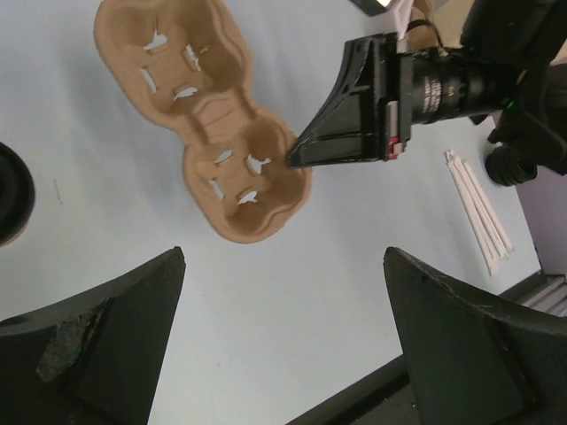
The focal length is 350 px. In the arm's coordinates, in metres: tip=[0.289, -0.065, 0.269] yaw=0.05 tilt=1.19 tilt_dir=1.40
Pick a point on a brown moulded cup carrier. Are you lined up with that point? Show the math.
Brown moulded cup carrier: pixel (178, 57)
Going straight down, the gripper lands at: (171, 286)
Error right in the picture ≈ -0.033 m (measured parallel to the ground, though from here the point appears right of the landing spot)
Error up in the picture ≈ 0.177 m
Picture right, in the arm's axes = (cos(yaw), sin(yaw)) = (cos(0.05), sin(0.05)) = (0.999, 0.050)
Picture up, in the arm's axes = (-sin(yaw), cos(yaw)) = (-0.050, 0.999)
Move = error right × picture right + error up × picture up = -0.033 × (0.999, 0.050) + 0.177 × (-0.050, 0.999) = (-0.042, 0.175) m
New position = tip + move = (0.289, -0.065) + (-0.042, 0.175) = (0.247, 0.110) m
Length of the move = √((-0.042)² + 0.175²) = 0.180 m
Lined up (within 0.02 m)? 0.180 ≥ 0.02, so no
